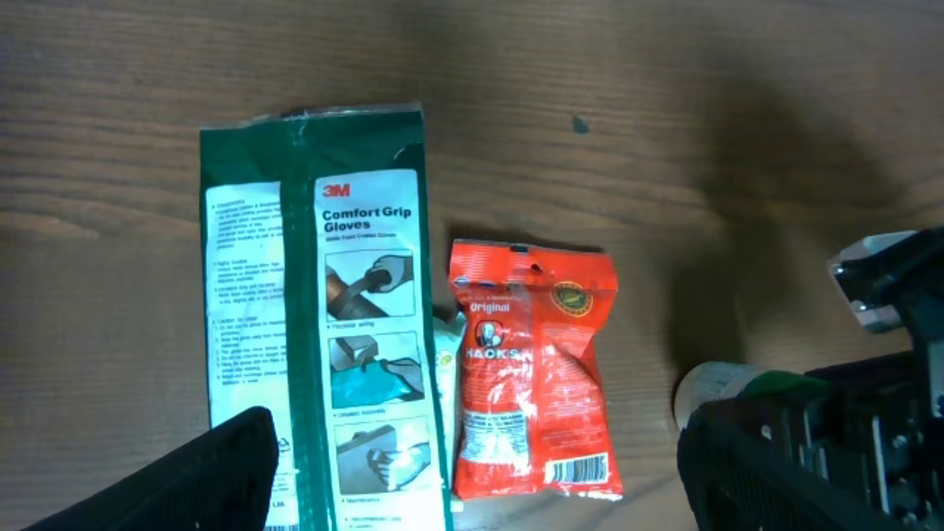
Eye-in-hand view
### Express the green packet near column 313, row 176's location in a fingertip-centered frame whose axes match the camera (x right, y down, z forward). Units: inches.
(-3.7, -3.4, 7.4)

